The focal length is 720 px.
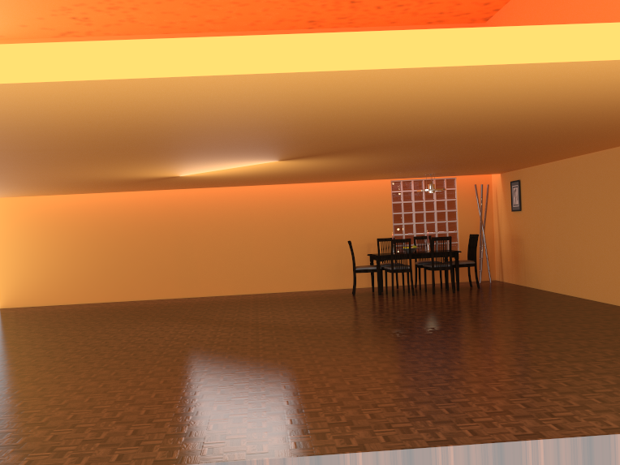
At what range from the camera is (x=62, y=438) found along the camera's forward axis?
12.1 feet

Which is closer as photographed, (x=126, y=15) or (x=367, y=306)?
(x=367, y=306)

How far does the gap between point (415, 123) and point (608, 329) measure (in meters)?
2.78

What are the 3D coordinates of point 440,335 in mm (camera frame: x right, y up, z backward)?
(1166, -924, -6435)

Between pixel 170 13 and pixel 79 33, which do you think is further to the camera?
pixel 79 33

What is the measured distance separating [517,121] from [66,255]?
8195mm

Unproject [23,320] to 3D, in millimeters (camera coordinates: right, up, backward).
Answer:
(-3749, -1156, -9325)

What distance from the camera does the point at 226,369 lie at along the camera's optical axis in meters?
5.34

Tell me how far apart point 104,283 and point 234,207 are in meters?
2.39

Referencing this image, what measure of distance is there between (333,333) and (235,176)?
9.86ft

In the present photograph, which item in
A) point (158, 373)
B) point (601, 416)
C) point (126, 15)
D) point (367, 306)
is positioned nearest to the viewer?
point (601, 416)

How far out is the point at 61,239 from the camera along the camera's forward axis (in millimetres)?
11336

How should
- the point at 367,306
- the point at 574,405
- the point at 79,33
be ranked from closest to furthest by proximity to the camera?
the point at 574,405
the point at 367,306
the point at 79,33

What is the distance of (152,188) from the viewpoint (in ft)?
34.7

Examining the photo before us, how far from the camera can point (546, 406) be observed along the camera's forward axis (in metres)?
3.85

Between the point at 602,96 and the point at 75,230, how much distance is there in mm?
8926

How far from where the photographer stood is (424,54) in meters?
3.24

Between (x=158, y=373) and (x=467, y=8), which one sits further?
(x=467, y=8)

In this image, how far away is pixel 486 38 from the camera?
3264 millimetres

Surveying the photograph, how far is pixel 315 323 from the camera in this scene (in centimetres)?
767

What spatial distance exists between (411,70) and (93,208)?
8976mm

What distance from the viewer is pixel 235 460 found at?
320 centimetres

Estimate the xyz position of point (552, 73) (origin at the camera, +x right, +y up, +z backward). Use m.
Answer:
(1.18, 0.77, -3.54)
